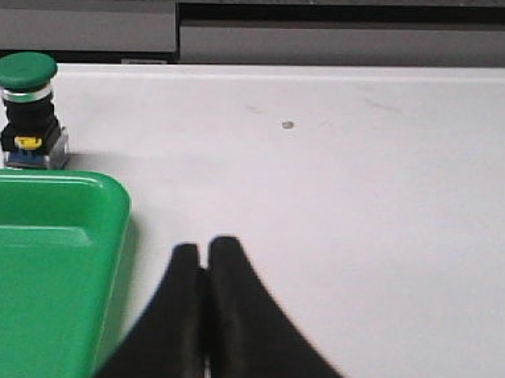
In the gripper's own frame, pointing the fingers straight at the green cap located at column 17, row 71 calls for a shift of 109 mm to the left and 37 mm down.
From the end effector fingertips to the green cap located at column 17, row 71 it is 281 mm.
